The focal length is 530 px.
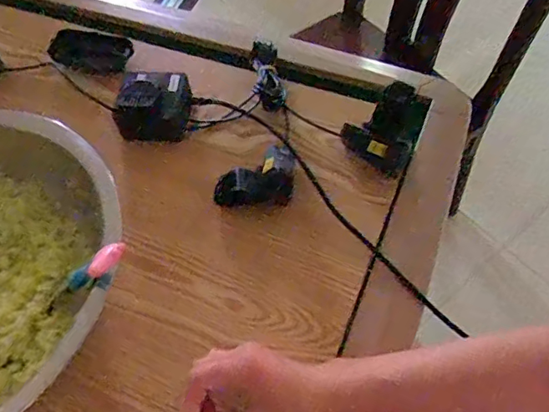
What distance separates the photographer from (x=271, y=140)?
614 mm

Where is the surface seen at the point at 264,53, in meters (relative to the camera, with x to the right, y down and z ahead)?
(-0.013, -0.199, 0.684)

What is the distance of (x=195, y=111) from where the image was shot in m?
0.634

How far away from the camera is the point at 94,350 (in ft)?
1.668

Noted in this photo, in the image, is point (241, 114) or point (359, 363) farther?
point (241, 114)

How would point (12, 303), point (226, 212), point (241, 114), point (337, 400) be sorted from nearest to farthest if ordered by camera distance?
point (337, 400)
point (12, 303)
point (226, 212)
point (241, 114)

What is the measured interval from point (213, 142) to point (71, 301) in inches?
9.47

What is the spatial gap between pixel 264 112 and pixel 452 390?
356mm

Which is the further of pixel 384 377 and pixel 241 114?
pixel 241 114

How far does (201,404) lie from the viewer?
418mm

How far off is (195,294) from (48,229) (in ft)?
0.560

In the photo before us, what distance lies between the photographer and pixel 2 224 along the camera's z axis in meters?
0.558

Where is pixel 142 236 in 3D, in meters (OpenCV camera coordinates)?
(-0.139, 0.031, 0.561)

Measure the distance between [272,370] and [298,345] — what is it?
0.074m

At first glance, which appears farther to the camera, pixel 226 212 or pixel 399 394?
pixel 226 212

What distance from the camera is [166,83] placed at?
0.616 meters

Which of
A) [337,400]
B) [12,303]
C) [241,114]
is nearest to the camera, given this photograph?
[337,400]

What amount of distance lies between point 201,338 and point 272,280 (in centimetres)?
8.8

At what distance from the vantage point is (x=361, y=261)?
537 mm

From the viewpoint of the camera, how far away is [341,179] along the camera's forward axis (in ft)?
1.970

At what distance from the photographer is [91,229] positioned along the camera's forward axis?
21.88 inches

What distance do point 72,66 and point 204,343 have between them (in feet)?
1.352

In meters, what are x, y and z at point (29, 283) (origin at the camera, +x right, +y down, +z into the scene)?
(-0.227, 0.072, 0.493)
